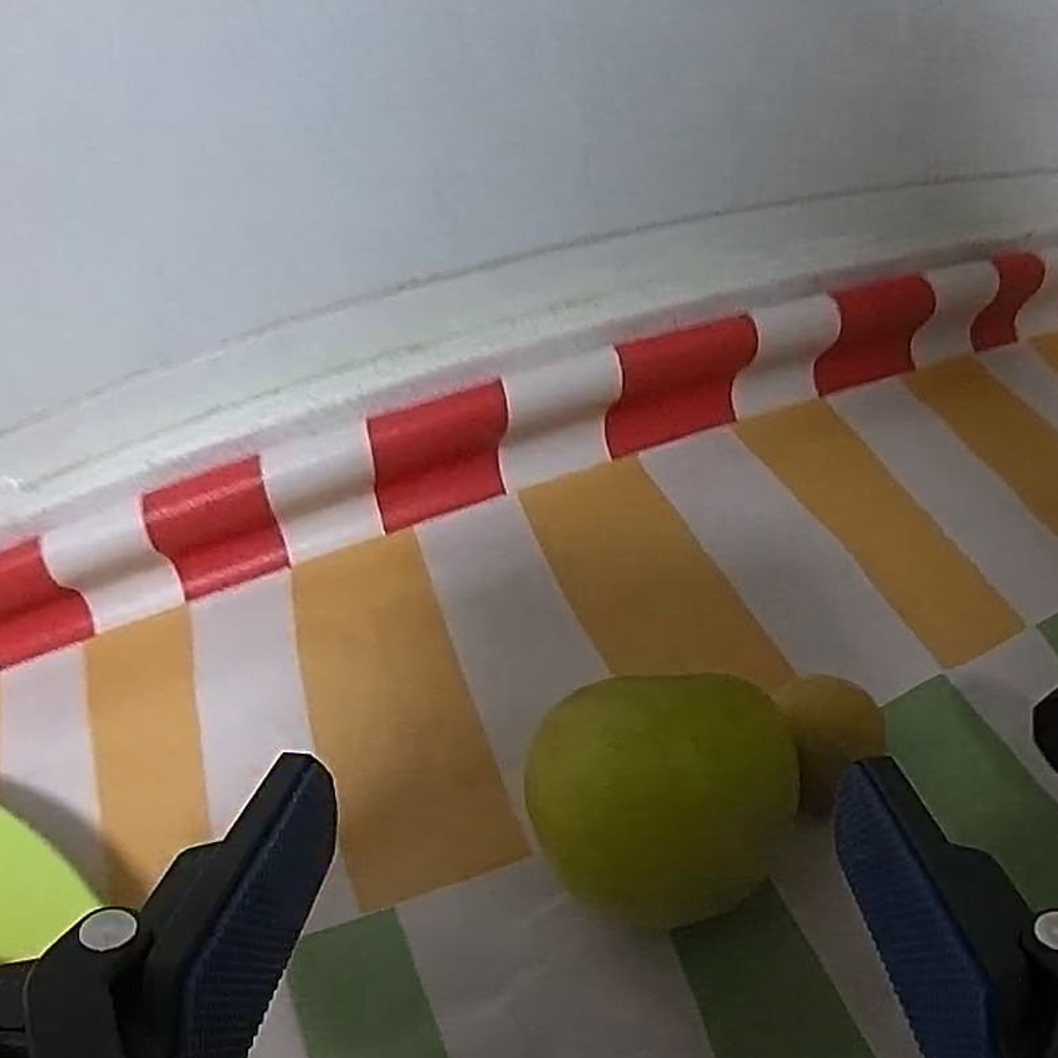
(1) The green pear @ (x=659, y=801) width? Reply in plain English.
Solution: I'd put it at 1.8in.
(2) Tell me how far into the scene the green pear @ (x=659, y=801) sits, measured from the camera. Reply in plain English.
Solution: The depth is 4.9in.
